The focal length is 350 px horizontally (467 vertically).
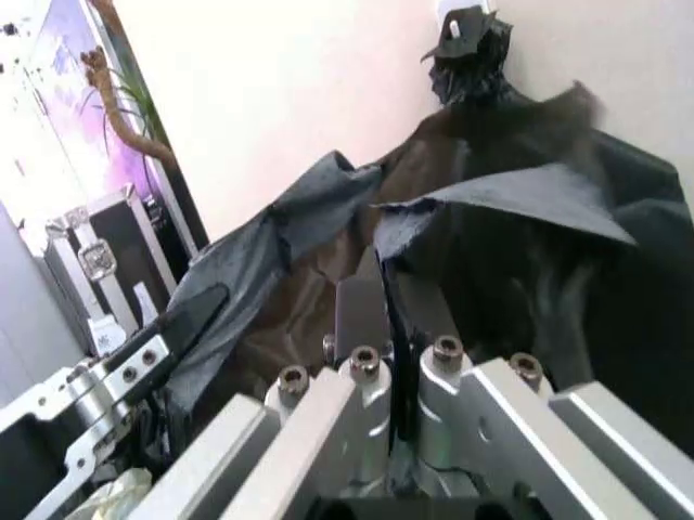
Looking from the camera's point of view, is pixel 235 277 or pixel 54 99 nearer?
pixel 235 277

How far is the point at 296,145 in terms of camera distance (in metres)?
0.550

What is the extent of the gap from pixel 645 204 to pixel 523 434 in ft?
1.212

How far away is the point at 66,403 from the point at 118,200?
3.404ft

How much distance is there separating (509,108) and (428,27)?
0.116m

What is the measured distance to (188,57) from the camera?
0.609m

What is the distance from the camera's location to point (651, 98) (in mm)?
312

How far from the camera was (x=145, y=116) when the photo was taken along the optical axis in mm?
1143

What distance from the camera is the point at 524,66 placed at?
0.357m

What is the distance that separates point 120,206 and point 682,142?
118.7cm

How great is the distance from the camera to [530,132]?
1.105ft

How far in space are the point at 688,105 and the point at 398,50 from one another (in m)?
0.274

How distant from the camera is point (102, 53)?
3.398 feet

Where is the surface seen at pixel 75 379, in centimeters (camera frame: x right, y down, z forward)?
(-11.6, 3.8, 15.2)

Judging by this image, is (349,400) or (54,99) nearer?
(349,400)

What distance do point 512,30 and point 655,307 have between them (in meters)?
0.243

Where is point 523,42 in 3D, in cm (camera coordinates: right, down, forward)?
(18.2, -16.6, 35.1)

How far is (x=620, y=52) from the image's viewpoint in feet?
1.025

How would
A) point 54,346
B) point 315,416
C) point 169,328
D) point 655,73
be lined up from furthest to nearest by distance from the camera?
point 54,346
point 655,73
point 169,328
point 315,416

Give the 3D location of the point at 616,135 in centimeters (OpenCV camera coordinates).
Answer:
(26.4, -9.1, 33.4)

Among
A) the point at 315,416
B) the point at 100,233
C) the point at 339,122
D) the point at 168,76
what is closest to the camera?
the point at 315,416

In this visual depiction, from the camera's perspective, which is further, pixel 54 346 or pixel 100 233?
pixel 54 346

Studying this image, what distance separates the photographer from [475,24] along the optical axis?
34.1cm
